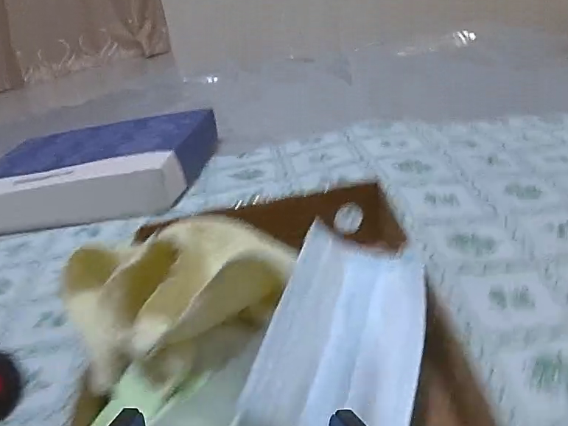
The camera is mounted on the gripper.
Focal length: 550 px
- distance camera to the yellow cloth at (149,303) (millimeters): 334
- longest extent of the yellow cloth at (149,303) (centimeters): 13.6
